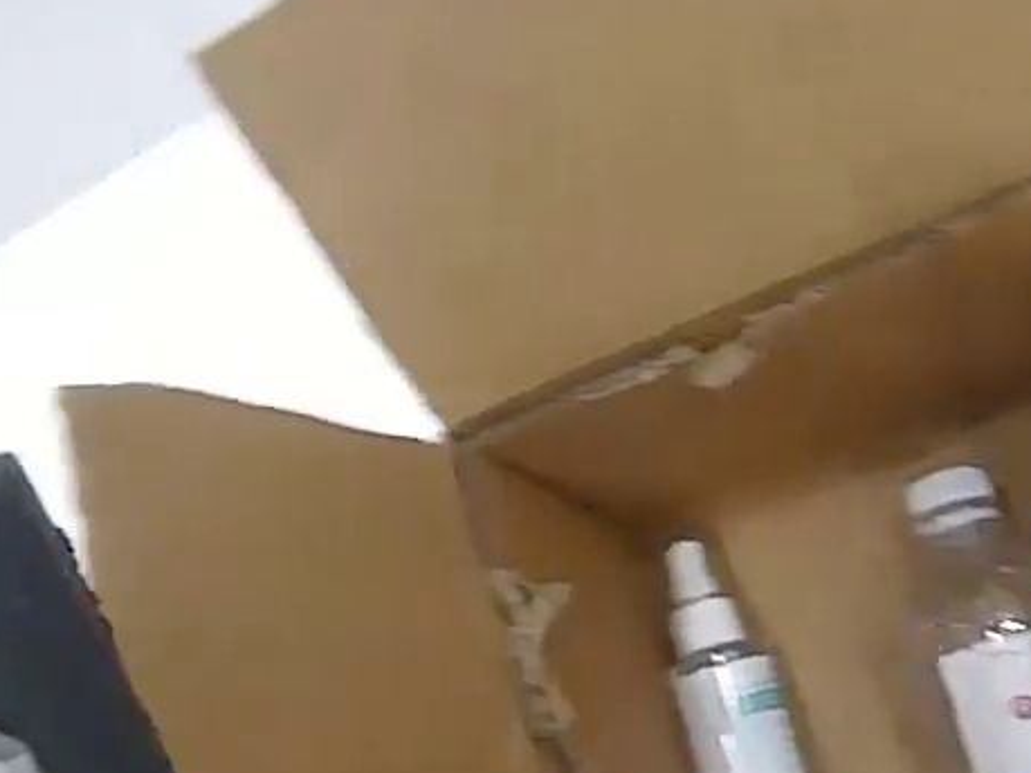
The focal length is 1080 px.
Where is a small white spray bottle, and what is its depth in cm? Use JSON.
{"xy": [744, 738], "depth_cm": 40.2}
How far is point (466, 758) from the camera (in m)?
0.282
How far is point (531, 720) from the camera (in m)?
0.308
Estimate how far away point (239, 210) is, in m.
0.581
